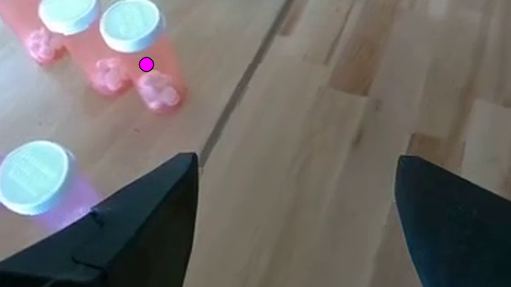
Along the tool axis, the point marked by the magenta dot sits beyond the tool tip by 10.9 centimeters.
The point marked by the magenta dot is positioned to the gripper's left.
